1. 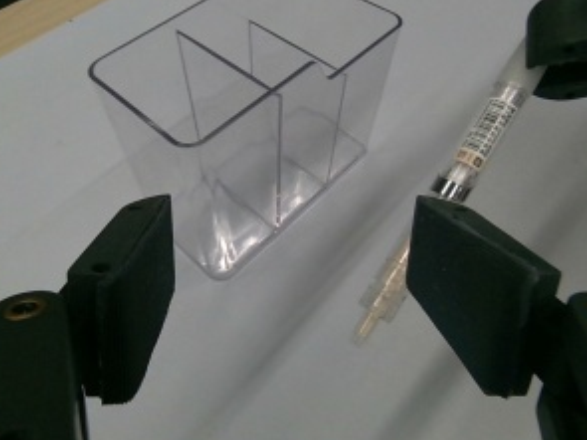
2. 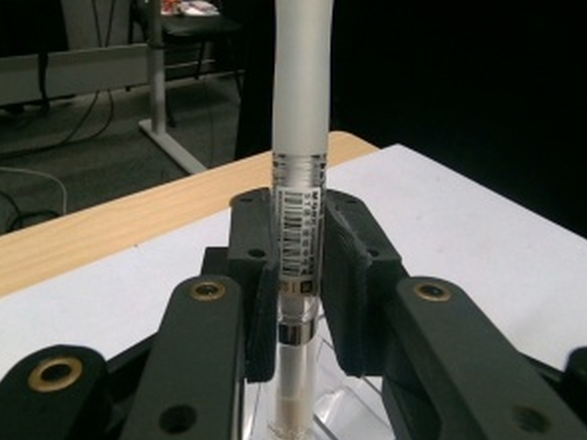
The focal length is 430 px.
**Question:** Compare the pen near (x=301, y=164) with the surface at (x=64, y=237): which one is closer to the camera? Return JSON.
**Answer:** {"answer": "pen near (x=301, y=164)"}

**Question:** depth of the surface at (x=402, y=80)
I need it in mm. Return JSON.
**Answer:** {"answer_mm": 1037}

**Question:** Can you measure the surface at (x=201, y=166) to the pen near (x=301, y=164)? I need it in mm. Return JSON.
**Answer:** {"answer_mm": 1596}

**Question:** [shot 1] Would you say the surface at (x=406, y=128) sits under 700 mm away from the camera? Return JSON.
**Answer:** {"answer": true}

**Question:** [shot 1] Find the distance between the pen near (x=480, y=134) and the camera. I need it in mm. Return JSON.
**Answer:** {"answer_mm": 140}

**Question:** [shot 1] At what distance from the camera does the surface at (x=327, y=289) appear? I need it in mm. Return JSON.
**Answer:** {"answer_mm": 221}

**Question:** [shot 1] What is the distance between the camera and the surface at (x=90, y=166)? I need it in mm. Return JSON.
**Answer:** {"answer_mm": 259}

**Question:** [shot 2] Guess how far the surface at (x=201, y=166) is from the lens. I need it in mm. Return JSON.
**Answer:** {"answer_mm": 1640}

